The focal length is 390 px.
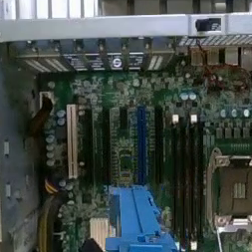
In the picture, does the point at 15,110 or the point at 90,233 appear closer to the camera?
the point at 15,110

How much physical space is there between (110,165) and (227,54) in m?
0.181

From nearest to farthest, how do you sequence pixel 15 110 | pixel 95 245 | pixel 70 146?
pixel 15 110 → pixel 95 245 → pixel 70 146

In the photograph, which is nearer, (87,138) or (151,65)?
(151,65)

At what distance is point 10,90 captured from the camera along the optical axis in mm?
361

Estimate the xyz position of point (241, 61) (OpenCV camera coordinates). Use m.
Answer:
(0.126, -0.070, 0.440)

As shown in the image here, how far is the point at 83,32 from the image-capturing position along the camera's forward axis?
0.317m

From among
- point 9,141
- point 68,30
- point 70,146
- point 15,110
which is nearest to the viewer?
point 68,30

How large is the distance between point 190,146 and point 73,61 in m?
0.172

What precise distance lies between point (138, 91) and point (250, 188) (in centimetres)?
17.7

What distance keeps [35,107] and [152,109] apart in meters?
0.138

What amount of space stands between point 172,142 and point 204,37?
166 mm

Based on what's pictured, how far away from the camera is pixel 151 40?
0.354m

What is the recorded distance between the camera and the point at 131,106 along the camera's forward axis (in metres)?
0.469

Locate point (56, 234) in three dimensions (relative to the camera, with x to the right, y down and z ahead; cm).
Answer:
(-8.4, 13.1, 46.1)

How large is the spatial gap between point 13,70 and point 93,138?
0.420 ft

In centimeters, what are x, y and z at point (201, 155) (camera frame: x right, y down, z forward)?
(8.9, 3.5, 46.7)

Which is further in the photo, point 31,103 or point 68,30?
point 31,103

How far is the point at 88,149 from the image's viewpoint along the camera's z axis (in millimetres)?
464

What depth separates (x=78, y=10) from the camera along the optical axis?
1.600 ft

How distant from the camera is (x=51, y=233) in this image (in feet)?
1.283

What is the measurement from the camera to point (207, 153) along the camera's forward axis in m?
0.468

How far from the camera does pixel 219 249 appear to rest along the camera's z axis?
1.532ft
